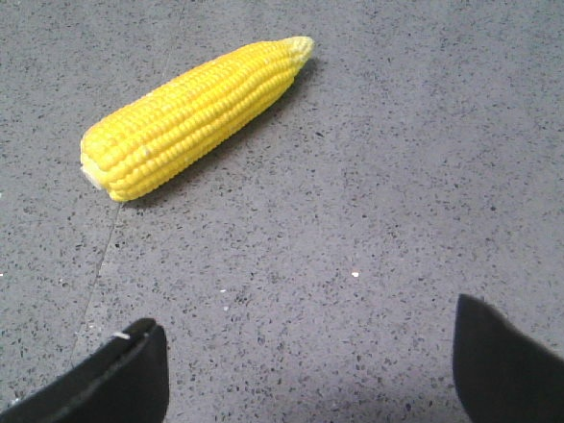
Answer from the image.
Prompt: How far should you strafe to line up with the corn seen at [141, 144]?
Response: Left 9.7 cm.

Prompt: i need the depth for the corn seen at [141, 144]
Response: 27.1 cm.

